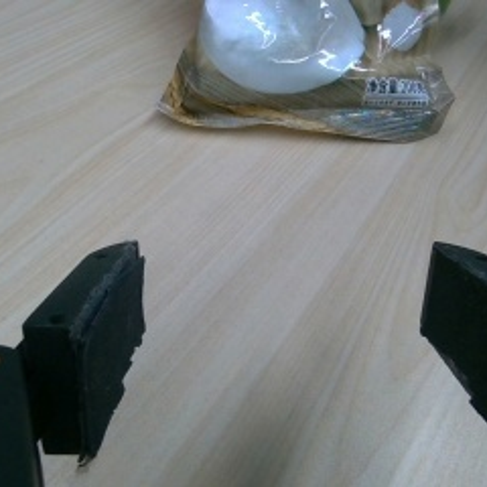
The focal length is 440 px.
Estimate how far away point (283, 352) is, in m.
0.154
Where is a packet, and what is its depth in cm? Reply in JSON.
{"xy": [303, 65], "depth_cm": 20.8}
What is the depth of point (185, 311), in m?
0.161
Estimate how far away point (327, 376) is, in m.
0.150
